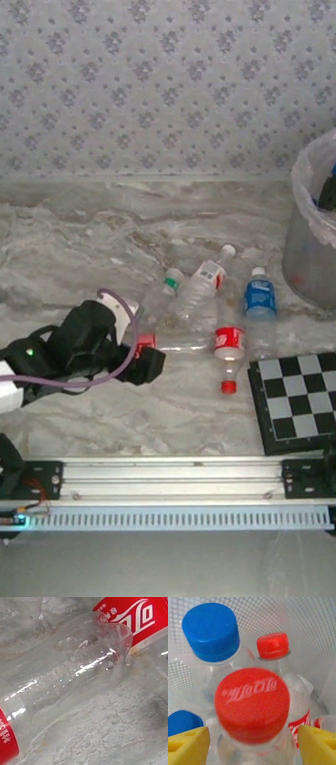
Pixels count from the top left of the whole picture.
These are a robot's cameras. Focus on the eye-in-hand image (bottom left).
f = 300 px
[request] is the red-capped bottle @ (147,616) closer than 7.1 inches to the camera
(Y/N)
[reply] N.
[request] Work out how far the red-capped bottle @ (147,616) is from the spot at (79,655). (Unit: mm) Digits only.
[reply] 63
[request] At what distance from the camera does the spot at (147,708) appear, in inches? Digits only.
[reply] 11.1
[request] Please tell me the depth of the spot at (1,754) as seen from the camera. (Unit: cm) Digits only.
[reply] 16.5
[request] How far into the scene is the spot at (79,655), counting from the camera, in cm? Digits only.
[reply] 21.3
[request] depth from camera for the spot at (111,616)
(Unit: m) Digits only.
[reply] 0.245
